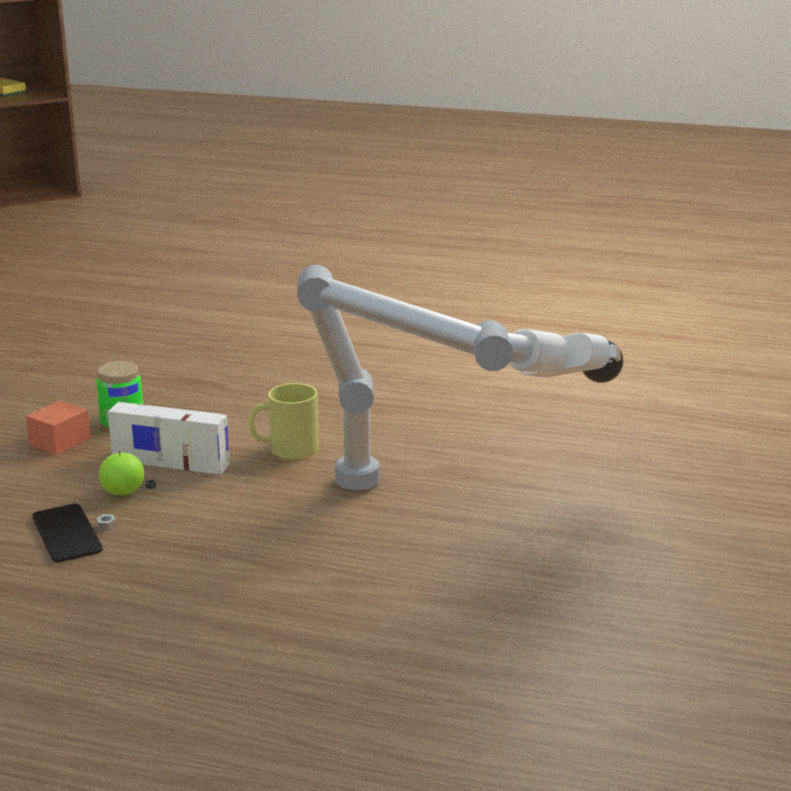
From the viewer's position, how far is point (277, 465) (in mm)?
2241

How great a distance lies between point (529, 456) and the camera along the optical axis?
2.267 metres

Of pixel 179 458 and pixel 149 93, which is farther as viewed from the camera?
pixel 149 93

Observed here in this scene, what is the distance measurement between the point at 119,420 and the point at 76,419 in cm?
11.6

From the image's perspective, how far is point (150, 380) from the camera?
2.560 meters

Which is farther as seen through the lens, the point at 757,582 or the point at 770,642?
the point at 757,582

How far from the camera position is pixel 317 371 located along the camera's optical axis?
2.600 m

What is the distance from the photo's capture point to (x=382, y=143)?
4.244 m

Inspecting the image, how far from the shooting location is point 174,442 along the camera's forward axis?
2.209 meters

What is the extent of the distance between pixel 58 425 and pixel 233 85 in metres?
2.896

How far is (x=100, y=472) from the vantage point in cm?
212.9

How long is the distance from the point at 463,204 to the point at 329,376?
1.196 m

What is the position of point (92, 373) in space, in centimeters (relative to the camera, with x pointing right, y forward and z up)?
(-58.2, 259.2, 4.2)

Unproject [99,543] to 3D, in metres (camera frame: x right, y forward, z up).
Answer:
(-0.438, 1.997, -0.218)

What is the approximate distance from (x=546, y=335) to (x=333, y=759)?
721mm

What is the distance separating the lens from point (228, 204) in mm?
3633

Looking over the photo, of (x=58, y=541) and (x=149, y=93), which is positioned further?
(x=149, y=93)

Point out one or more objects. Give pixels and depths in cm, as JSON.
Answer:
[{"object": "box", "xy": [171, 437], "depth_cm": 220.7}, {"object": "jar", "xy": [117, 387], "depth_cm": 232.9}]
